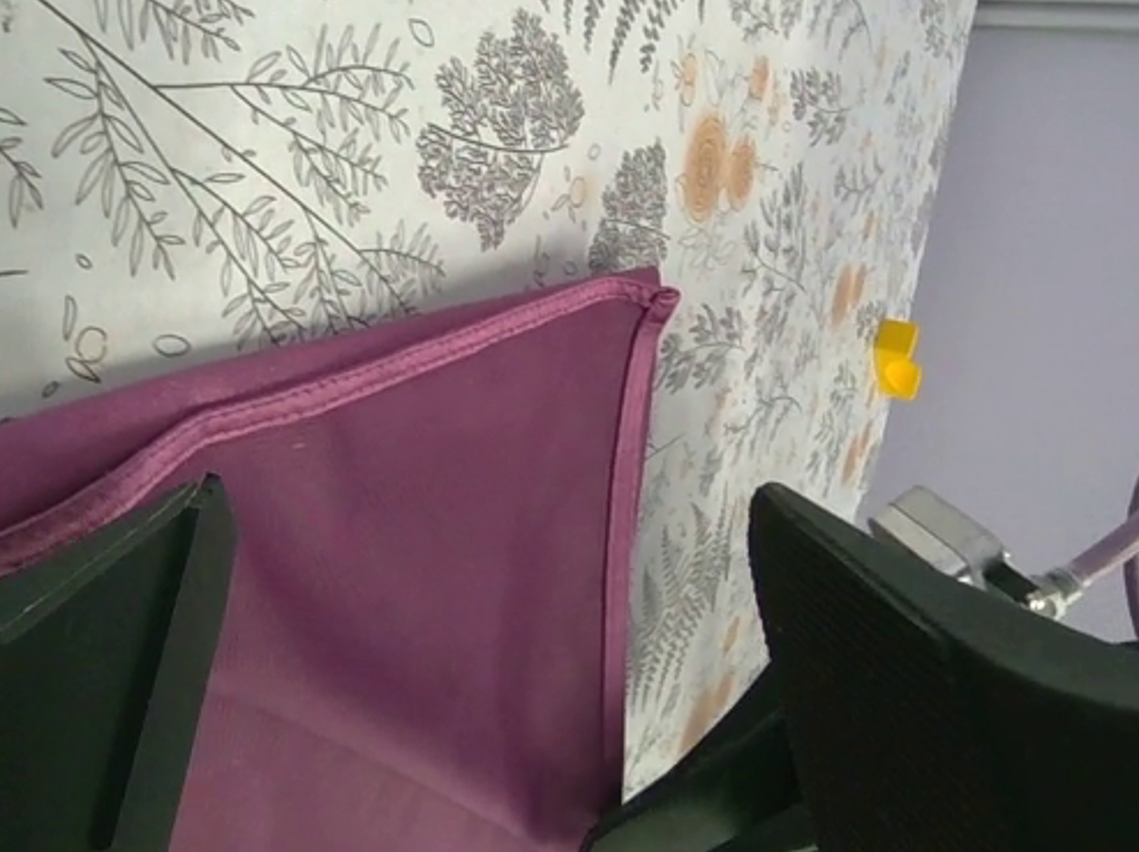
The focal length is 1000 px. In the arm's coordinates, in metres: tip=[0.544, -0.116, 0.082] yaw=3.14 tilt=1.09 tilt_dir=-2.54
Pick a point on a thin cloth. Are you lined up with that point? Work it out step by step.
Thin cloth: at (421, 444)
Going straight down, the gripper lands at: (205, 412)
Gap right in the picture: about 0.066 m
Gap up in the picture: about -0.032 m
Picture right, in the arm's axes = (cos(yaw), sin(yaw)) = (cos(3.14), sin(3.14)) = (-1.000, 0.002)
Picture up, in the arm's axes = (-sin(yaw), cos(yaw)) = (-0.002, -1.000)
Move = gap right * picture right + gap up * picture up = 0.066 * (-1.000, 0.002) + (-0.032) * (-0.002, -1.000) = (-0.066, 0.032) m
New position = tip + move = (0.544, -0.116) + (-0.066, 0.032) = (0.478, -0.084) m
Length of the move = sqrt((-0.066)^2 + 0.032^2) = 0.073 m
Lined up (within 0.02 m)? 0.073 >= 0.02, so no
